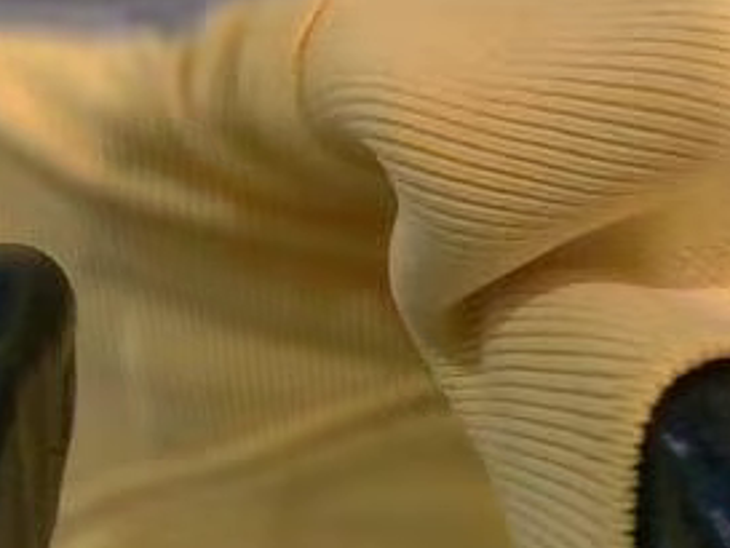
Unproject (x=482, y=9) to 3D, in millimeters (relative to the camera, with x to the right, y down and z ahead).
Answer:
(9, -21, 86)

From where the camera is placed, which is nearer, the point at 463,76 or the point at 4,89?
the point at 463,76

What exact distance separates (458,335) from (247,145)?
27 millimetres

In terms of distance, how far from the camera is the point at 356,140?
86 millimetres

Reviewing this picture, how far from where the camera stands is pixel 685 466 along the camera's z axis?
0.071m

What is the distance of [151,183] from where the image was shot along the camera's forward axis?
0.113 m

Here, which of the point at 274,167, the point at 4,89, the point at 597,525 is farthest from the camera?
the point at 4,89

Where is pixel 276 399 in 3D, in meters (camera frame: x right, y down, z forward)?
(-0.011, 0.015, 0.128)

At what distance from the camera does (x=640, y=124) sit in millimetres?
82

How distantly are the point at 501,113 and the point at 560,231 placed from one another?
1.0cm

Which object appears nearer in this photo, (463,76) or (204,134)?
(463,76)

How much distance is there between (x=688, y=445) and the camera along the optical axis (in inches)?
2.84

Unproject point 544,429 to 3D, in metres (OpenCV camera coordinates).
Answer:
(0.013, 0.011, 0.081)

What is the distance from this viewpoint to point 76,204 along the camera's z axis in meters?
0.120

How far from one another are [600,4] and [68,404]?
55 millimetres

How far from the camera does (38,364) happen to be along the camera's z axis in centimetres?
8.1

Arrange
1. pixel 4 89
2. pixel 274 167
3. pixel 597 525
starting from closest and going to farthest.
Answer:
pixel 597 525 → pixel 274 167 → pixel 4 89

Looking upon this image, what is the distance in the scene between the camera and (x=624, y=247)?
8.8 cm

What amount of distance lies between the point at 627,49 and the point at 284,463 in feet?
0.229

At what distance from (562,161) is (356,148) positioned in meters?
0.016

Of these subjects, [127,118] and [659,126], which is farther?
[127,118]

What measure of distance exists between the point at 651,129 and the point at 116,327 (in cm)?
7.1

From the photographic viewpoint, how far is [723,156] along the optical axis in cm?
8.5
